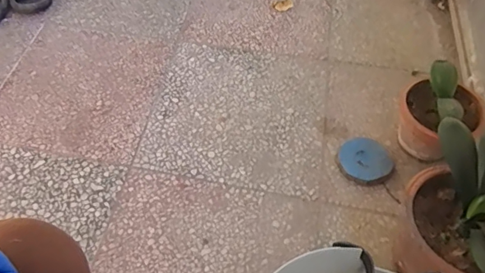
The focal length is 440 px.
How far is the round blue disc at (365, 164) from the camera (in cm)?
91.9
